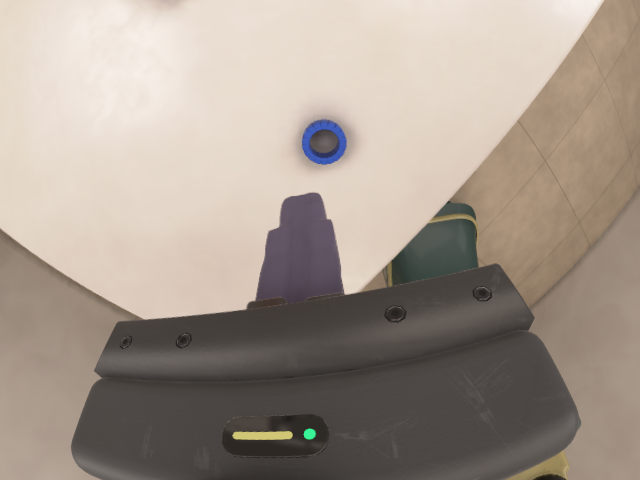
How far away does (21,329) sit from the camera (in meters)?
0.952

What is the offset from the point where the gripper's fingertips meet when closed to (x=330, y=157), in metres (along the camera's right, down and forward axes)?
(0.018, -0.064, 0.119)

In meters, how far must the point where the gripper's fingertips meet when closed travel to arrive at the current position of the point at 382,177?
0.176

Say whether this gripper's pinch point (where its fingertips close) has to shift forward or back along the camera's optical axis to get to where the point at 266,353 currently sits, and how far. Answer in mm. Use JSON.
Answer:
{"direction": "back", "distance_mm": 95}

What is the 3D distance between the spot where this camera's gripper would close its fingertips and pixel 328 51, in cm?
17.5

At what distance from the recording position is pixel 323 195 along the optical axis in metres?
0.313

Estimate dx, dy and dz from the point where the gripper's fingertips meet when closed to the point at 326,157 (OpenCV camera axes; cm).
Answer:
(1.4, -6.4, 12.0)

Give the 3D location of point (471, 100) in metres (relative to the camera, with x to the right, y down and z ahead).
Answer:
(0.159, -0.146, 0.252)

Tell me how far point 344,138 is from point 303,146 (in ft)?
0.128

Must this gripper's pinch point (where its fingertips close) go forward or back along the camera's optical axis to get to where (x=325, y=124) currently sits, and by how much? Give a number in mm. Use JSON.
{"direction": "forward", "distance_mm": 100}

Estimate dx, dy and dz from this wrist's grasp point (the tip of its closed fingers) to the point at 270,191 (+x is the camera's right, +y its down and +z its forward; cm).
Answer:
(-4.6, -3.7, 15.6)

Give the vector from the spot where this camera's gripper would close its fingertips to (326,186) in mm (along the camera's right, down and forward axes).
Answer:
(15, -42, 155)

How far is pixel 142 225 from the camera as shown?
0.324m

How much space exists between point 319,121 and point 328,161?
40 mm

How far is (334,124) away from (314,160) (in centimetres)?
4.0

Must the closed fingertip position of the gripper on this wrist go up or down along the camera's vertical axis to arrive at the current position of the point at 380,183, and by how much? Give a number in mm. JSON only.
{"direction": "up", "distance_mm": 46}

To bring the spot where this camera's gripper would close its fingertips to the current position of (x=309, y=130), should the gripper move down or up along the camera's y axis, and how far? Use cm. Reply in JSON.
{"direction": "up", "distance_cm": 8.5}

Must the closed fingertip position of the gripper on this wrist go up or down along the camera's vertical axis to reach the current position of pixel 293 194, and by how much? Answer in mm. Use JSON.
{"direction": "up", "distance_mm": 34}

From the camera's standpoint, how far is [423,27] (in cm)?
21.1

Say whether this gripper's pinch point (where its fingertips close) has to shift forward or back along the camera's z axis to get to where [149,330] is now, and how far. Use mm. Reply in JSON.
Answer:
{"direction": "back", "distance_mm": 84}
